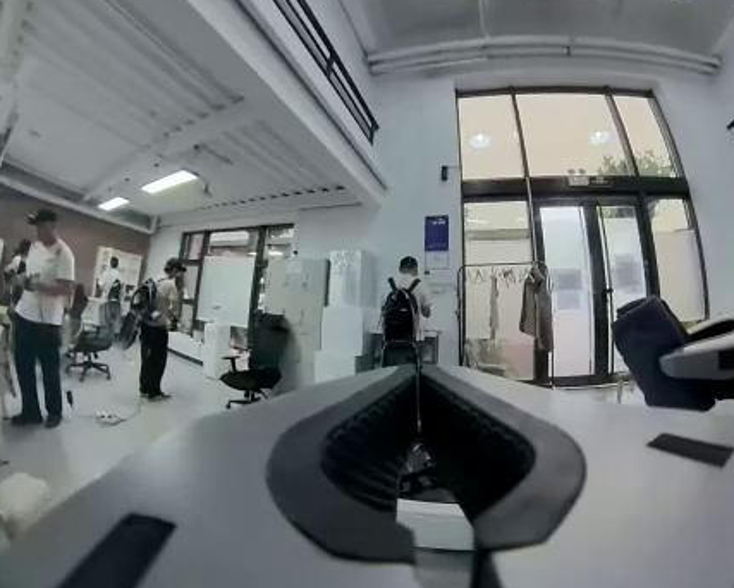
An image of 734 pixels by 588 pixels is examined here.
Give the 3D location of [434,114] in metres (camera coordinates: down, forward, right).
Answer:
(-2.513, 3.002, 0.880)

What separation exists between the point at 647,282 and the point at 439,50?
4.28 m

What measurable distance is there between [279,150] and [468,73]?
2.92 m

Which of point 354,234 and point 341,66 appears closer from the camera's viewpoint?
point 341,66

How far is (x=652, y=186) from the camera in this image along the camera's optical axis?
6.435 ft

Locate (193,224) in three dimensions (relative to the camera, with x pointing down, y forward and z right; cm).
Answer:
(-121.1, 464.3, -343.5)

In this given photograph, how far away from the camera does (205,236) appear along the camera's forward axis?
4.75 meters

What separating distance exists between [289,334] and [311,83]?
2566 mm

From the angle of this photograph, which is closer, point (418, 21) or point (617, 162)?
point (617, 162)

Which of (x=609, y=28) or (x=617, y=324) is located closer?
(x=617, y=324)

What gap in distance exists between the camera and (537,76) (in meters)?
2.41

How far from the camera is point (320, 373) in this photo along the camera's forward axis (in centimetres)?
286.5

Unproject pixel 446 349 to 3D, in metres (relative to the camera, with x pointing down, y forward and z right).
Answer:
(0.642, 2.828, 0.857)

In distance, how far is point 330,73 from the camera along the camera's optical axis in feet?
6.77

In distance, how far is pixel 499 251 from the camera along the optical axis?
286.5 centimetres

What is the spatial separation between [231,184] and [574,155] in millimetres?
4812

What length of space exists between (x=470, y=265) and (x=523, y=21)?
13.231 ft

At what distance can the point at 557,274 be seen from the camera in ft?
8.57

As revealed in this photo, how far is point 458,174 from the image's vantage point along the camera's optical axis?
285.1 centimetres

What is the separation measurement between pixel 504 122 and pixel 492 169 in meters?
0.83

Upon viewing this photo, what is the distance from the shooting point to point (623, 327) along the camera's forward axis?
0.19 metres
